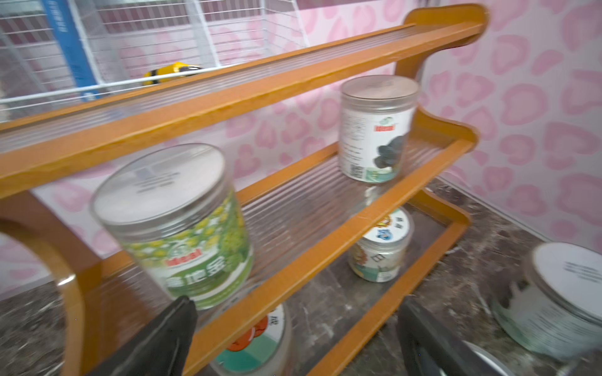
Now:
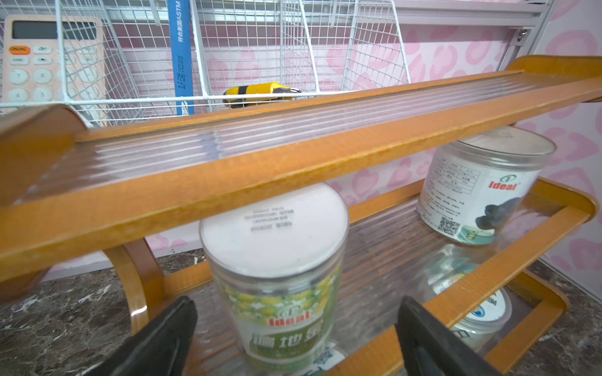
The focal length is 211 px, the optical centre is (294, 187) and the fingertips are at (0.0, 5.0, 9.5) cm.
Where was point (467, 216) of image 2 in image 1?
[366, 159]
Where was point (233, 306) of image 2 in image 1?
[134, 257]
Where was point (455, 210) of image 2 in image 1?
[358, 155]
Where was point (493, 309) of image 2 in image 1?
[398, 232]
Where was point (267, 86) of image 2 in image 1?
[172, 66]
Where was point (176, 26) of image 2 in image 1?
[52, 16]
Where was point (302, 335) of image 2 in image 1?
[204, 270]
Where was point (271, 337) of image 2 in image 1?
[176, 276]
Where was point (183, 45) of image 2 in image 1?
[69, 35]
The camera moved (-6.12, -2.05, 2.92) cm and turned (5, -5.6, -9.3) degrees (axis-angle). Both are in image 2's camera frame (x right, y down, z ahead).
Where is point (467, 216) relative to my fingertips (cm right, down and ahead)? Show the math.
Same point in image 1: (366, 159)
Lens distortion: small
Without the rotation = (366, 159) rotated by (-5, 5.6, 9.3) degrees = (392, 191)
Shift in x = 392 - 467 = -75 px
Pixels from centre = 392 - 294 = 98 px
Depth = (focal length · move right - pixels from centre · move ahead) / shift = (211 · (-6.12) - 98 · 2.92) / (-75) = (-1291.32 - 286.16) / (-75) = -1577.48 / (-75) = 21.0 cm
Right of the camera = (x - centre x) · depth / focal length = (467 - 294) · 21.0 / 211 = 17.2 cm
Down from the camera = (y - centre y) · depth / focal length = (216 - 187) · 21.0 / 211 = 2.9 cm
From the fingertips = (right, down, depth) - fingertips = (17.2, 2.9, 21.0) - (0.0, 5.0, 9.5) = (17.2, -2.1, 11.5) cm
Between the fingers? no
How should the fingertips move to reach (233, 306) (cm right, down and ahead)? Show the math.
Same point in image 1: (134, 257)
Lens distortion: small
Without the rotation = (134, 257) rotated by (-5, 5.6, 9.3) degrees = (151, 248)
Shift in x = 151 - 233 = -82 px
Pixels from centre = 151 - 294 = -143 px
Depth = (focal length · move right - pixels from centre · move ahead) / shift = (211 · (-6.12) - (-143) · 2.92) / (-82) = (-1291.32 - (-417.56)) / (-82) = -873.76 / (-82) = 10.7 cm
Right of the camera ≈ -3.1 cm
Down from the camera ≈ 5.7 cm
From the fingertips = (right, down, depth) - fingertips = (-3.1, 5.7, 10.7) - (0.0, 5.0, 9.5) = (-3.1, 0.7, 1.2) cm
Between the fingers? maybe
